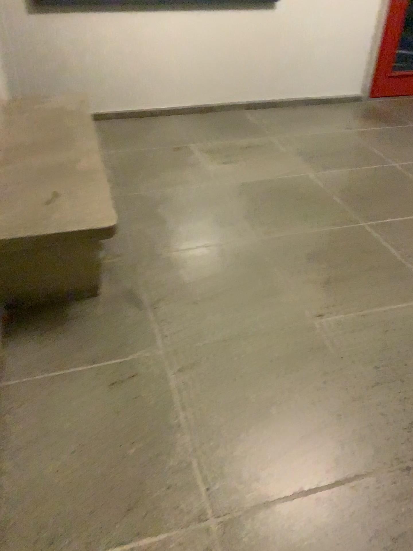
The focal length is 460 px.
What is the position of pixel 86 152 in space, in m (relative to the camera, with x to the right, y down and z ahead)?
(-0.60, -0.59, 2.30)

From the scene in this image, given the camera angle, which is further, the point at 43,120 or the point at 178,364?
the point at 43,120

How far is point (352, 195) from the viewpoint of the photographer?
2994 mm

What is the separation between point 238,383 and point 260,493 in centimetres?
43

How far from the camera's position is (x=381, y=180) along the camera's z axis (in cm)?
319

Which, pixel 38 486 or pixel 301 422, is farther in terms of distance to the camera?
pixel 301 422

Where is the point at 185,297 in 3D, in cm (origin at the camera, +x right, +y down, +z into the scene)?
(-10, 13, 214)

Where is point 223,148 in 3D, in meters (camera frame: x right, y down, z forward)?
(0.14, -0.94, 3.56)

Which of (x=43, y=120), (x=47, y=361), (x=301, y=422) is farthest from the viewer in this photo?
(x=43, y=120)

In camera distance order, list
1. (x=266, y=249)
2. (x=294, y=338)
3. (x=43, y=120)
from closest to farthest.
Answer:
1. (x=294, y=338)
2. (x=266, y=249)
3. (x=43, y=120)

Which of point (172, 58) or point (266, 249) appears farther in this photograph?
point (172, 58)

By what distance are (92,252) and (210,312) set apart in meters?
0.58

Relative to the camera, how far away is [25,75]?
11.8 feet

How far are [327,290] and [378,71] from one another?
3153 mm

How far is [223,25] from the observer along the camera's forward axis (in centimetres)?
384

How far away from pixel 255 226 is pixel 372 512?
1.63 meters

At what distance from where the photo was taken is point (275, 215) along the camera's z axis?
277 cm

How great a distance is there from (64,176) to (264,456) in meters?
1.46

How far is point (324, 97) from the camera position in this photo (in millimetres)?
4465

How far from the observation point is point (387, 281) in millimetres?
2266

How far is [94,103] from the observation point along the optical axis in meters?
3.87

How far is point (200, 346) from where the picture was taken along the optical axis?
1.89m

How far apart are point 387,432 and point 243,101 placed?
11.2ft
